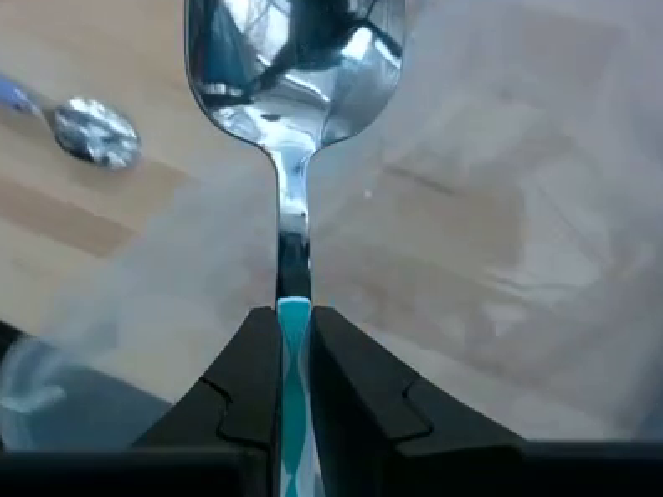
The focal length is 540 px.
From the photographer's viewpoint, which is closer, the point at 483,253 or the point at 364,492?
the point at 364,492

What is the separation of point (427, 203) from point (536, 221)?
53 millimetres

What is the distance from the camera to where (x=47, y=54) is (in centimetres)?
31.5

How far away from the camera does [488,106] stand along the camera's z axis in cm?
28.5

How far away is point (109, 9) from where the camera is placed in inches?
12.06

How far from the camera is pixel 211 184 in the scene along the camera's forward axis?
1.022 ft

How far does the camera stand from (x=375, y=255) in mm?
302

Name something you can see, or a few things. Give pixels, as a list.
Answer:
- spoon [293, 49]

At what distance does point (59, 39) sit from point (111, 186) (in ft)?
0.314

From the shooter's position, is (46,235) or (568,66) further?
(46,235)

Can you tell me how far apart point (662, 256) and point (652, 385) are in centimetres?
6.4

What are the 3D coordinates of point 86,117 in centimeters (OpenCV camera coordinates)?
(-14.8, -7.9, 31.1)

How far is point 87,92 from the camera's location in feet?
1.032

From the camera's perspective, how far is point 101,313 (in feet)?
1.097

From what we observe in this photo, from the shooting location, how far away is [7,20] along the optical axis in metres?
0.316

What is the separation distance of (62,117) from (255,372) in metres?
0.297

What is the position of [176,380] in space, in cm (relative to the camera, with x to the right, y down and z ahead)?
(-9.8, 8.3, 33.3)

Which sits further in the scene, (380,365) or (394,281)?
(394,281)
